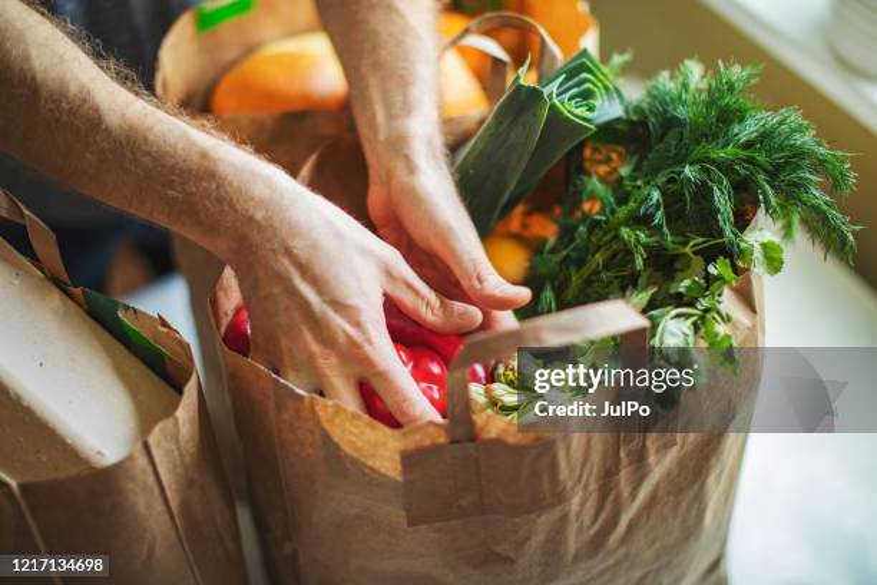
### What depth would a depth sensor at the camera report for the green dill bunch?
Roughly 94.2cm.

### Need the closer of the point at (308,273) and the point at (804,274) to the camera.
The point at (308,273).

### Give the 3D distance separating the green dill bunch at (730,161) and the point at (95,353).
Roughly 45.0cm.

